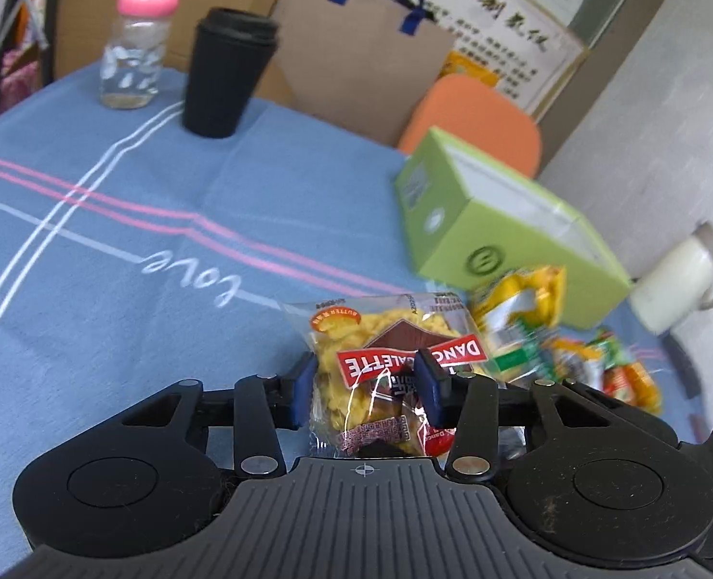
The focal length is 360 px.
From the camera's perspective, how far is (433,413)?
11.1 centimetres

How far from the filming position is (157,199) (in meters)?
0.236

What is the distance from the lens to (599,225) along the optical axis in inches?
33.88

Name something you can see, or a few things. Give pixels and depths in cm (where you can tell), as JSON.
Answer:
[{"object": "counter", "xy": [121, 273], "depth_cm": 18.6}, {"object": "white jug", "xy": [675, 283], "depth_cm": 50.2}, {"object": "waffle packet", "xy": [386, 355], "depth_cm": 15.0}, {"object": "open green box", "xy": [497, 235], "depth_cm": 28.5}, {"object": "black lidded cup", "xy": [227, 76], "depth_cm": 27.3}, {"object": "clear jar", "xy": [133, 66]}]

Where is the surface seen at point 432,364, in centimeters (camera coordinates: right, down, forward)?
(2.7, 2.7, 12.7)

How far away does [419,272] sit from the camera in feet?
1.026

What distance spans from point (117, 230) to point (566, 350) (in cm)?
35.0

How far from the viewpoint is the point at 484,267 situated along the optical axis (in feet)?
1.022

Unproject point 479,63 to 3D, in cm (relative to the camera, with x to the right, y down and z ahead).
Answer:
(37.1, -68.8, 89.1)

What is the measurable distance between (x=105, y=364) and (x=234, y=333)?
0.259ft

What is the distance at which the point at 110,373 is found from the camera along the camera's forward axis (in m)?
0.148

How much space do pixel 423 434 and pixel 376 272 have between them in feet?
0.567

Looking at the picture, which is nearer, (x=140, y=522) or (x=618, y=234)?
(x=140, y=522)

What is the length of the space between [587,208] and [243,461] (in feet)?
3.774

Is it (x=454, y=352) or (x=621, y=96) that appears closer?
(x=454, y=352)

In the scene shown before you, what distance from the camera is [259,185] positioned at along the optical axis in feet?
0.993

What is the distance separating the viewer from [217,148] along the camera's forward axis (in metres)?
0.313

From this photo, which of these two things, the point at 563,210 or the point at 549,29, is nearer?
the point at 563,210
